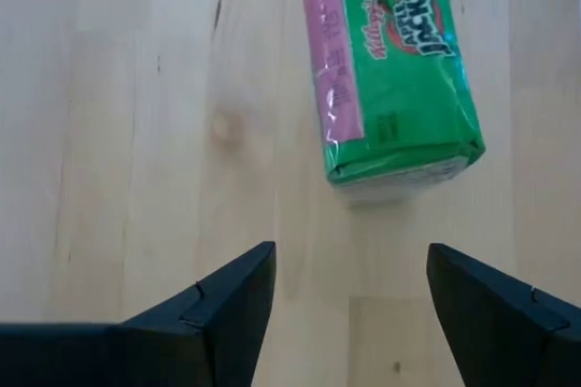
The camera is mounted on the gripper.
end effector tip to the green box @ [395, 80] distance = 2.1 inches
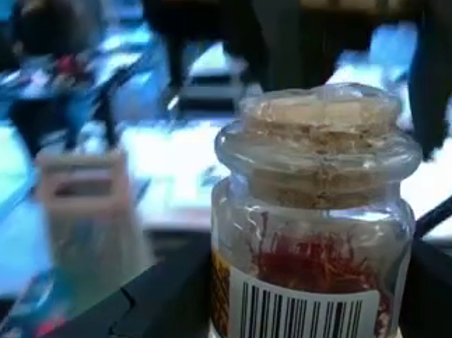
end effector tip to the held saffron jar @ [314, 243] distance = 1.3 inches
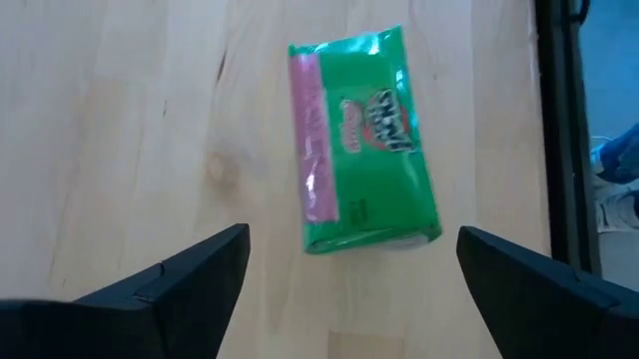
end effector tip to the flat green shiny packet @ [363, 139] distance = 1.4 inches
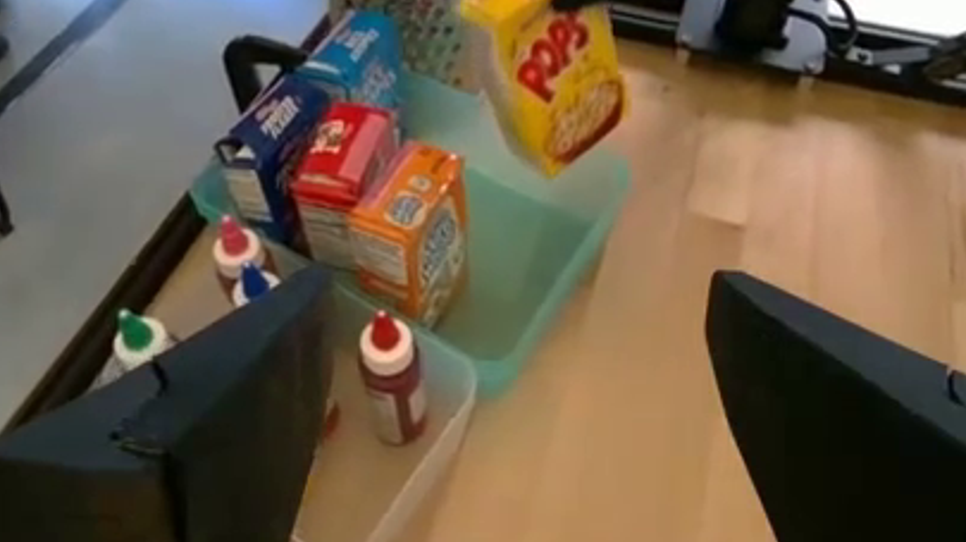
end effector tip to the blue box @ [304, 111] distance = 15.8 inches
